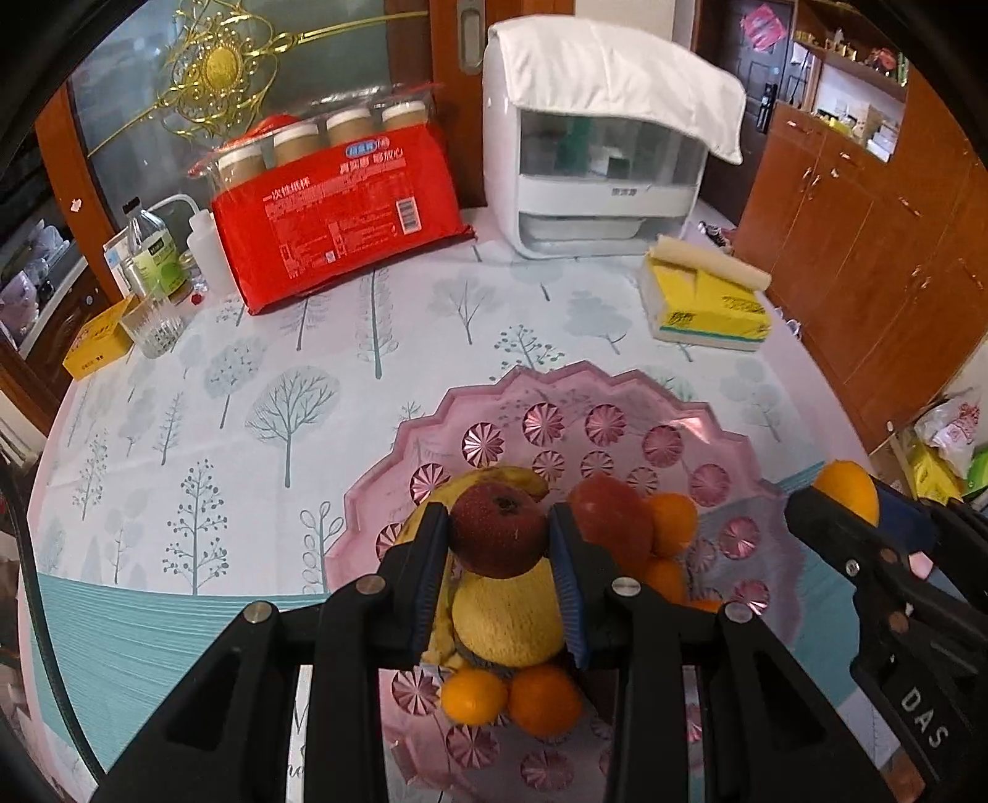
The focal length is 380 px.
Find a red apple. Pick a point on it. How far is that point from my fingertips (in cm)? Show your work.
Where the fingertips would meet: pixel (491, 517), depth ~ 13.1 cm
Red apple: pixel (497, 527), depth ~ 11.1 cm
Ahead = object depth - fingertip depth = 11.1 - 13.1 = -2.0 cm
Right of the fingertips ~ 0.2 cm
Down from the fingertips ~ -0.2 cm
Total distance = sqrt(ahead**2 + right**2 + down**2) = sqrt((-2.0)**2 + 0.2**2 + (-0.2)**2) = 2.0 cm
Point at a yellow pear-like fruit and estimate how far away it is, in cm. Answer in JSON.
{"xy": [507, 618], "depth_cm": 15.8}
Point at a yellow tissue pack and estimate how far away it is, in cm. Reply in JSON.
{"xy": [704, 303], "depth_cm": 31.6}
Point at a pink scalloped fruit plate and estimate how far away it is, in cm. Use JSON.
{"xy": [617, 395], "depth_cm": 24.4}
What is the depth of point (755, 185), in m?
1.355
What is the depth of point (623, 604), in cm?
7.0
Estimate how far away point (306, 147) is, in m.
0.301
